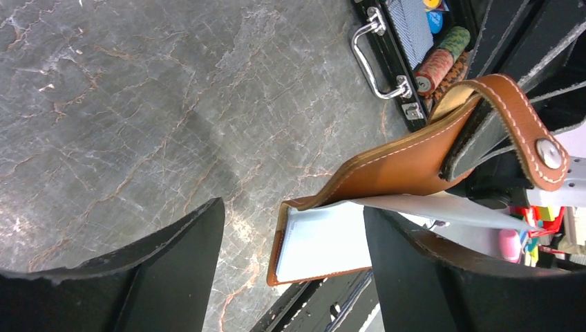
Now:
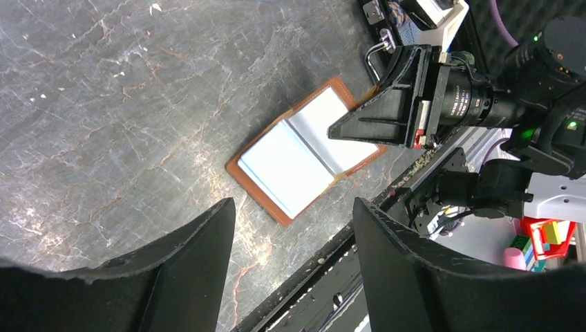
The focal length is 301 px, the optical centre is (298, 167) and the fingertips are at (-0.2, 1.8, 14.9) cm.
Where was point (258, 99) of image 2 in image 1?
[230, 102]
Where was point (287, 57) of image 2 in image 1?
[262, 48]
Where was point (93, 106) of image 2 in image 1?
[15, 131]
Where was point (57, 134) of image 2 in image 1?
out of view
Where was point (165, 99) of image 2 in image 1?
[113, 113]
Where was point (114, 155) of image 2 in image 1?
[52, 189]
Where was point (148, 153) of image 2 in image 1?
[99, 181]
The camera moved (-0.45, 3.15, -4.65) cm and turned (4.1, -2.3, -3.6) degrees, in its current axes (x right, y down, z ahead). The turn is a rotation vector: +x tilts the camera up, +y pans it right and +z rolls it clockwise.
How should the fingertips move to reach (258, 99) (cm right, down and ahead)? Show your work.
Same point in image 1: (230, 102)
Lens distortion: small
With the camera's turn undone = (230, 102) rotated by (-4.1, 2.3, 3.6) degrees = (247, 121)
Parallax in y = 121 - 99 = 22 px
Pixels from centre = 121 - 167 = -46 px
Depth = (focal length × move down - pixels from centre × move ahead) / parallax = (301 × 3.15 - (-46) × (-4.65)) / 22 = (948.15 - 213.9) / 22 = 734.25 / 22 = 33.4 cm
Right of the camera = (x - centre x) × depth / focal length = (258 - 298) × 33.4 / 301 = -4.4 cm
Down from the camera = (y - centre y) × depth / focal length = (99 - 167) × 33.4 / 301 = -7.5 cm
From the fingertips = (right, down, depth) - fingertips = (-4.4, -7.5, 33.4) - (-0.2, 1.8, 14.9) = (-4.2, -9.3, 18.5) cm
Would the fingertips close on that exact spot? no
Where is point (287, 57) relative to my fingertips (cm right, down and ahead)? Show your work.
Same point in image 1: (262, 48)
Lens distortion: small
With the camera's turn undone = (262, 48) rotated by (-4.1, 2.3, 3.6) degrees = (282, 71)
Parallax in y = 71 - 57 = 14 px
Pixels from centre = 71 - 167 = -96 px
Depth = (focal length × move down - pixels from centre × move ahead) / parallax = (301 × 3.15 - (-96) × (-4.65)) / 14 = (948.15 - 446.4) / 14 = 501.75 / 14 = 35.8 cm
Right of the camera = (x - centre x) × depth / focal length = (287 - 298) × 35.8 / 301 = -1.3 cm
Down from the camera = (y - centre y) × depth / focal length = (57 - 167) × 35.8 / 301 = -13.1 cm
From the fingertips = (right, down, depth) - fingertips = (-1.3, -13.1, 35.8) - (-0.2, 1.8, 14.9) = (-1.1, -14.9, 20.9) cm
Would the fingertips close on that exact spot? no
